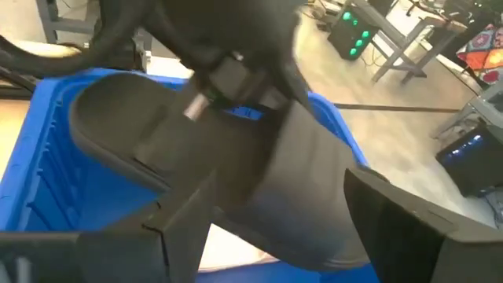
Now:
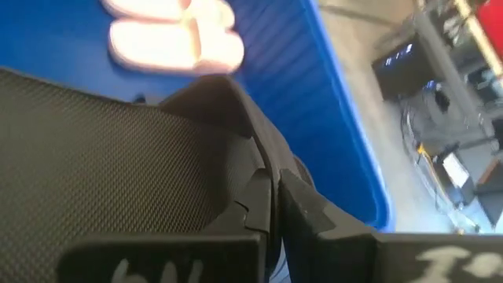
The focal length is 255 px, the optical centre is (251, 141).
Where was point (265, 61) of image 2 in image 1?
hidden
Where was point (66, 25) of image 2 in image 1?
hidden
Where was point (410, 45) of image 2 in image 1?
[478, 136]
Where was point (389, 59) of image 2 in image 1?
[456, 150]
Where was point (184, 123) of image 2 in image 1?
moved
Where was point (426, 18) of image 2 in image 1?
[489, 107]
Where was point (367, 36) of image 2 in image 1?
[421, 127]
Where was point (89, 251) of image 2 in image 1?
on the gripper
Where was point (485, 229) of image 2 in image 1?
out of view
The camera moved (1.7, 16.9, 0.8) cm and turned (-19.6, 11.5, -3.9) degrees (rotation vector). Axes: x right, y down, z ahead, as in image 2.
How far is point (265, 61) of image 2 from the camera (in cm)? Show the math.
In image 1: hidden, so can't triangulate
Depth: about 49.6 cm
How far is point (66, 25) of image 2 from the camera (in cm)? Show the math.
In image 1: hidden, so can't triangulate
Depth: about 39.1 cm
